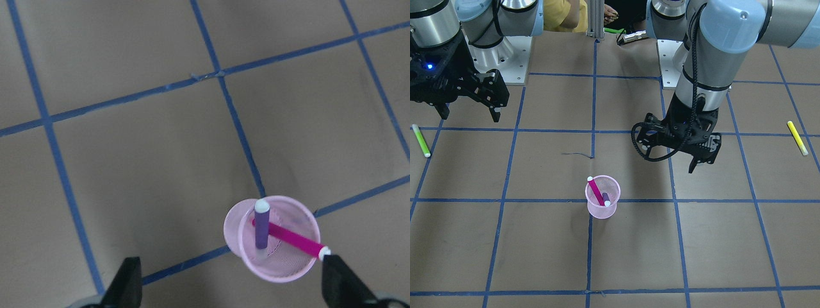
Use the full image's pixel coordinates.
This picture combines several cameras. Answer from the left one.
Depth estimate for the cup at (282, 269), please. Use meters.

0.332 meters, roughly.

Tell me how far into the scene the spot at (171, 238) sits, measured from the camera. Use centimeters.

39.2 centimeters.

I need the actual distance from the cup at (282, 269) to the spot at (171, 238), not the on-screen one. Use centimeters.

Approximately 14.5 centimeters.

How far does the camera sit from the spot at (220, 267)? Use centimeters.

That's 39.5 centimeters.

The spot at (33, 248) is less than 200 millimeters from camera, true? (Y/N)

N

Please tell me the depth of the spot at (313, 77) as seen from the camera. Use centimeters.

Approximately 45.5 centimeters.

